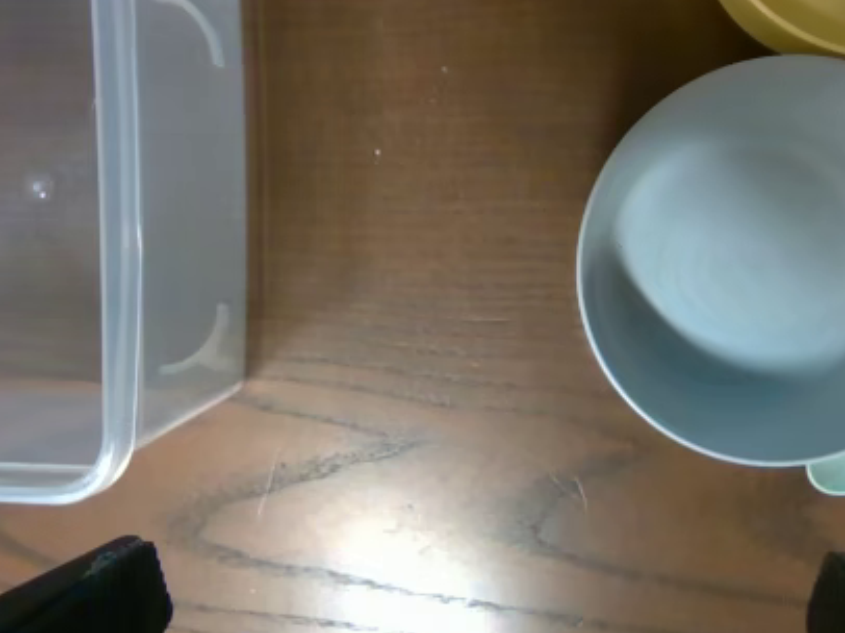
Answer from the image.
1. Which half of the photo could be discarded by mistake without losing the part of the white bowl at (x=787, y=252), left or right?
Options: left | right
left
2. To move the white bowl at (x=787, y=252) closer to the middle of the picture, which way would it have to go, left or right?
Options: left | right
left
